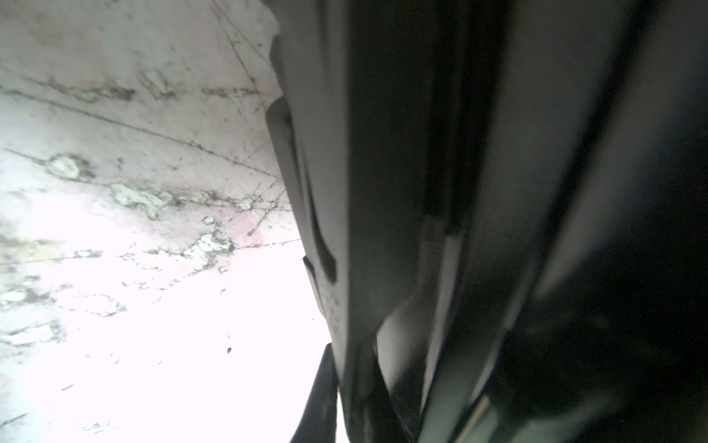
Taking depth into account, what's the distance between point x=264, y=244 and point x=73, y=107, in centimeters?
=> Straight line: 8.5 centimeters.
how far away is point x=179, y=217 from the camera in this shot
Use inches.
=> The camera is 4.1 inches from point x=179, y=217.
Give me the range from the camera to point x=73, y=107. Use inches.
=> Maybe 2.9 inches.
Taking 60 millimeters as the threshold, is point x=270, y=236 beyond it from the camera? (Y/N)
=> Y.
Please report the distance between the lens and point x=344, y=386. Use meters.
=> Around 0.072 meters.
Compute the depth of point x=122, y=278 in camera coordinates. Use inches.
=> Close to 3.9 inches.
